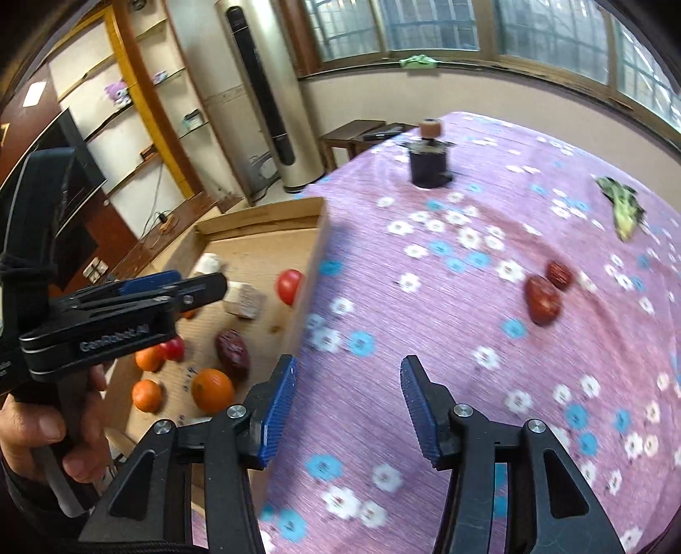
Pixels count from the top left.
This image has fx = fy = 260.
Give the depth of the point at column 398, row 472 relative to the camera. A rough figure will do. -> The point at column 398, row 472 sits about 0.13 metres away.
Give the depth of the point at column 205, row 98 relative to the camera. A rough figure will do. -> The point at column 205, row 98 sits about 1.38 metres away.
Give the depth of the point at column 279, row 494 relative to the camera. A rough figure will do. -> The point at column 279, row 494 sits about 0.14 metres away.
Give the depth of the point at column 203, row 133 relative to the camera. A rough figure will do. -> The point at column 203, row 133 sits about 1.52 metres away.
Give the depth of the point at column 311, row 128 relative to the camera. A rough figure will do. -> The point at column 311, row 128 sits about 1.76 metres away.
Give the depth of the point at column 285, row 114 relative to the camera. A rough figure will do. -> The point at column 285, row 114 sits about 1.55 metres away.
